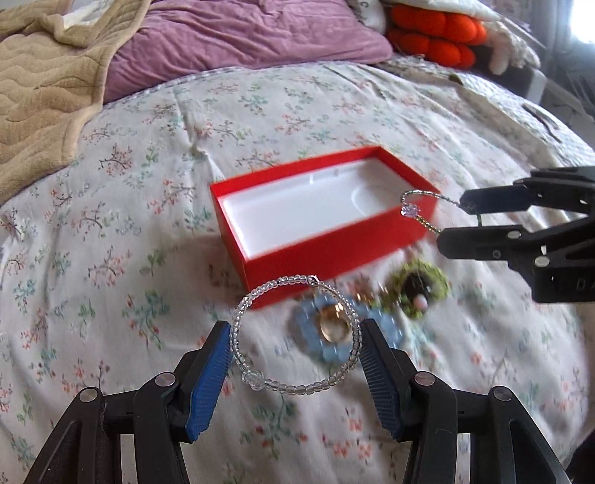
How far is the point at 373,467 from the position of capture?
12.9 centimetres

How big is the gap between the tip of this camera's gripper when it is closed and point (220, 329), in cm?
4.0

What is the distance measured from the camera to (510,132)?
0.39 metres

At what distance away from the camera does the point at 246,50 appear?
519 mm

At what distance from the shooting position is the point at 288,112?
1.292 feet

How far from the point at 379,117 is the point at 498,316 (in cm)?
35.7

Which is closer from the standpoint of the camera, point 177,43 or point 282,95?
point 282,95

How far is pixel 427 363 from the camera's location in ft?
0.57

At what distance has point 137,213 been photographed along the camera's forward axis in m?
0.26

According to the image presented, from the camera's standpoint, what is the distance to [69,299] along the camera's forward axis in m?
0.19

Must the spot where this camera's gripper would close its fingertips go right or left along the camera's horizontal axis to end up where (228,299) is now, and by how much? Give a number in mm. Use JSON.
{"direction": "left", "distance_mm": 54}

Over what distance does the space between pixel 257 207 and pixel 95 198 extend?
237 millimetres

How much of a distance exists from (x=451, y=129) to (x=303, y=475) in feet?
1.78

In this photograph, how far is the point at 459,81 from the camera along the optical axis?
466 mm

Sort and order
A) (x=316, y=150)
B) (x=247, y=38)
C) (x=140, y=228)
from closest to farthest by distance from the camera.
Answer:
(x=140, y=228)
(x=316, y=150)
(x=247, y=38)

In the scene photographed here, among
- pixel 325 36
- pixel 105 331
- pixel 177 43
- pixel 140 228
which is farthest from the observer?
pixel 325 36

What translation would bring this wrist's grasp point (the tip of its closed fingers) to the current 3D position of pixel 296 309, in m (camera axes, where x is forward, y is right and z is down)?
(0.077, -0.001, 0.011)

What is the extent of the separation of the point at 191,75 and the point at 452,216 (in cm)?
55.5

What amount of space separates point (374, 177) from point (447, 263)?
0.11 m

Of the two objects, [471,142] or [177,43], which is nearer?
[471,142]

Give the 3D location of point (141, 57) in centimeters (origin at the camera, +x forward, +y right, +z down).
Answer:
(42.7, -35.6, -44.0)

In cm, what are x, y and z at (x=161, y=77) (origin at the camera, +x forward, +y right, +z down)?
(47.5, -31.2, -39.4)

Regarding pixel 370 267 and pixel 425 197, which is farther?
pixel 370 267

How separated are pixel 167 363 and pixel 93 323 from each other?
0.09 metres

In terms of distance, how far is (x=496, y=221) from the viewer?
0.888 feet

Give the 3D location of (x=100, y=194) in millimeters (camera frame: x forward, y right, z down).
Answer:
(282, -258, -73)

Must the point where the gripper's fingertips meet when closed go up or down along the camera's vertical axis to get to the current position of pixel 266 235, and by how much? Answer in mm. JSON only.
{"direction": "up", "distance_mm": 46}
